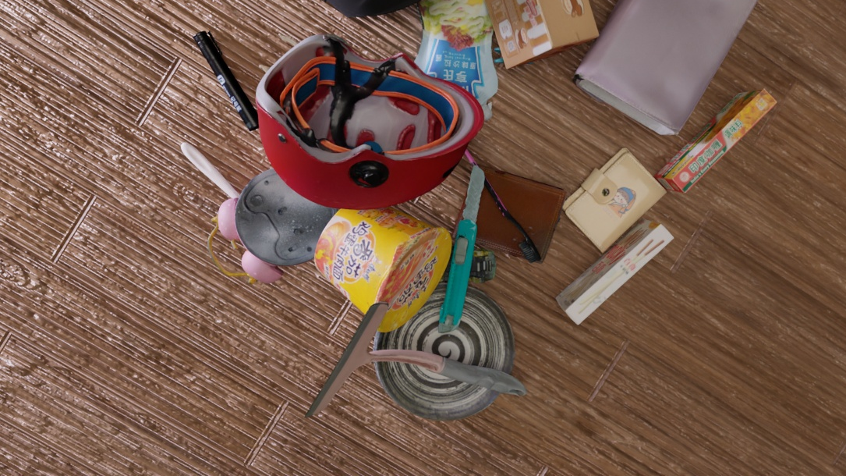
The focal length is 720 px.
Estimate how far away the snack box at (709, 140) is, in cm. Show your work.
Opposite edges: (666, 188), (766, 90)
Physical size: about 17.3 cm
Size in the image = sqrt((766 - 666)^2 + (188 - 90)^2) = 140 px
Distance from the camera = focal length * physical size / size in the image = 720 * 17.3 / 140 = 89.0 cm
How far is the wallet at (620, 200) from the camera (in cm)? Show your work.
Opposite edges: (579, 229), (644, 167)
Physical size: about 11.5 cm
Size in the image = sqrt((644 - 579)^2 + (229 - 167)^2) = 90 px
Distance from the camera = focal length * physical size / size in the image = 720 * 11.5 / 90 = 92.0 cm
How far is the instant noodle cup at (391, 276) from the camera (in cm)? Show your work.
Opposite edges: (339, 210), (428, 298)
Physical size: about 14.7 cm
Size in the image = sqrt((428 - 339)^2 + (298 - 210)^2) = 125 px
Distance from the camera = focal length * physical size / size in the image = 720 * 14.7 / 125 = 84.7 cm
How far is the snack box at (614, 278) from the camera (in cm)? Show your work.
Opposite edges: (565, 313), (663, 225)
Physical size: about 16.3 cm
Size in the image = sqrt((663 - 565)^2 + (313 - 225)^2) = 132 px
Distance from the camera = focal length * physical size / size in the image = 720 * 16.3 / 132 = 88.9 cm
